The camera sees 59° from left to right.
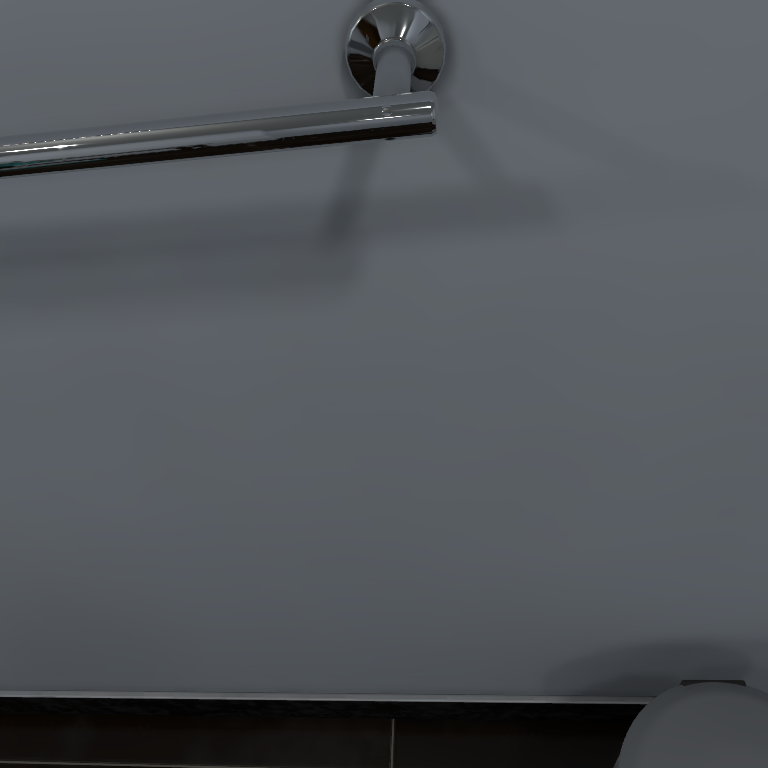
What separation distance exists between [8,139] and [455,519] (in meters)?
0.489

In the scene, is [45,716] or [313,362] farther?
[45,716]

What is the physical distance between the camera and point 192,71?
33.8 centimetres

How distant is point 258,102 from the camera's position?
34.8 centimetres

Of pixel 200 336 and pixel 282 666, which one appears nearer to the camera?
pixel 200 336

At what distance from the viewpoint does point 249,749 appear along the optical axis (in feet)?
3.709

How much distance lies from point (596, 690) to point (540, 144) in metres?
0.904

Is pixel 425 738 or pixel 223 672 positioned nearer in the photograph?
pixel 223 672

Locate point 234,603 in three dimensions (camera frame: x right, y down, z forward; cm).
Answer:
(-18.4, 27.0, 83.1)

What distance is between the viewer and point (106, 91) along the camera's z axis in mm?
348

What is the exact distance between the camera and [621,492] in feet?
1.982

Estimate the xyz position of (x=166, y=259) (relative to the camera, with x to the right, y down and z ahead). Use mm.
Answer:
(-138, -79, 429)

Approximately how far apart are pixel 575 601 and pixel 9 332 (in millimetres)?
639

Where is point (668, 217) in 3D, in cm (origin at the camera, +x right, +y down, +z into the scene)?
(16.3, -9.5, 38.8)

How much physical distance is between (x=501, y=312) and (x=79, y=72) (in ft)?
0.912

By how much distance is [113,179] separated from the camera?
1.270 ft

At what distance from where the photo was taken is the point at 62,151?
29.1cm

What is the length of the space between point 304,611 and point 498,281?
0.564m

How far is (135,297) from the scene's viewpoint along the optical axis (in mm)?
455

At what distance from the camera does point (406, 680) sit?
1.016 meters

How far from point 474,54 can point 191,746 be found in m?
1.186

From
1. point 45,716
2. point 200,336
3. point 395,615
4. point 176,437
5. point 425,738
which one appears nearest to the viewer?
point 200,336

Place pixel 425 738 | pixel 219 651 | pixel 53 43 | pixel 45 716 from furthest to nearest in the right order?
pixel 45 716
pixel 425 738
pixel 219 651
pixel 53 43
